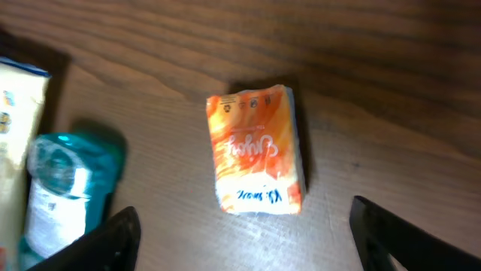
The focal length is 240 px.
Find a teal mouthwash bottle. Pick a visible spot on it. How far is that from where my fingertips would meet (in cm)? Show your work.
Where the fingertips would meet: at (237, 224), depth ≈ 9.5 cm
Teal mouthwash bottle: at (74, 162), depth ≈ 18.4 cm
Ahead = object depth - fingertip depth = 18.4 - 9.5 = 8.9 cm
Right of the fingertips ≈ -12.4 cm
Down from the fingertips ≈ -1.4 cm
Total distance = sqrt(ahead^2 + right^2 + down^2) = sqrt(8.9^2 + (-12.4)^2 + (-1.4)^2) = 15.3 cm
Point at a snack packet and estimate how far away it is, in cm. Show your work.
Pixel: (259, 175)
Edges: (247, 90), (263, 212)
Apparent size = sqrt((263 - 247)^2 + (212 - 90)^2) = 123 px
True size ≈ 7.0 cm
Depth = focal length * true size / apparent size = 240 * 7.0 / 123 = 13.7 cm
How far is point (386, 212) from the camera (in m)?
0.079
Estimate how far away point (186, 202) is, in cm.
19.2
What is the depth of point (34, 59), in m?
0.240
